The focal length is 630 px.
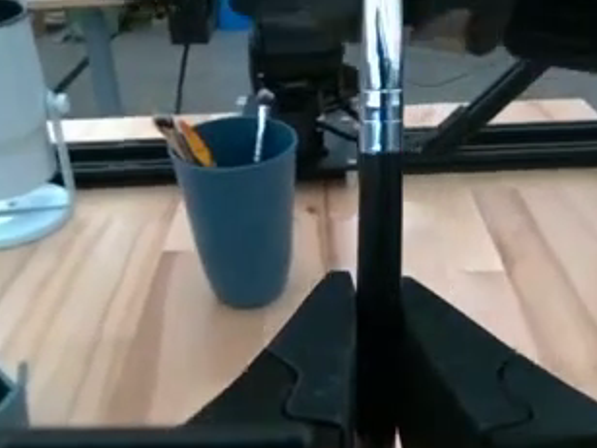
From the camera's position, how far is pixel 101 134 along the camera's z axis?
0.72 metres

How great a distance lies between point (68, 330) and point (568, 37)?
0.38 m

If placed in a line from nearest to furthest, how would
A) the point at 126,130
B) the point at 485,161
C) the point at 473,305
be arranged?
the point at 473,305 < the point at 485,161 < the point at 126,130

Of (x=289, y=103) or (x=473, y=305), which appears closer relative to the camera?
(x=473, y=305)

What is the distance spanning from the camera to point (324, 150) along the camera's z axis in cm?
62.3

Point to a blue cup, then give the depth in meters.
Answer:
(239,214), 0.409 meters

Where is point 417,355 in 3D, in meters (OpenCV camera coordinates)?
(0.015, 0.016, 0.079)

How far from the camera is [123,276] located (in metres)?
0.51

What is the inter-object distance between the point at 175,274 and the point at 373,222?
1.418 ft

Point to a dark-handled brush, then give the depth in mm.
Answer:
(375, 136), 92 mm

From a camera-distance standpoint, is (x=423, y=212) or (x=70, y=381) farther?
(x=423, y=212)

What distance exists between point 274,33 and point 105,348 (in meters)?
0.30

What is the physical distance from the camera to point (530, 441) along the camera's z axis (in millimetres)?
53

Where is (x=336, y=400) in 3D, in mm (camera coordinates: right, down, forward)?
(4, 18, 65)

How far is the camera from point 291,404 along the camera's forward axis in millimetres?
64

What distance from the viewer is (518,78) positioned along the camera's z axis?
0.57 meters

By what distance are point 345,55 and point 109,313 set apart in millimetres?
304

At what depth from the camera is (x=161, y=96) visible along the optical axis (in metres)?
3.11

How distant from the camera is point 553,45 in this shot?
218 millimetres
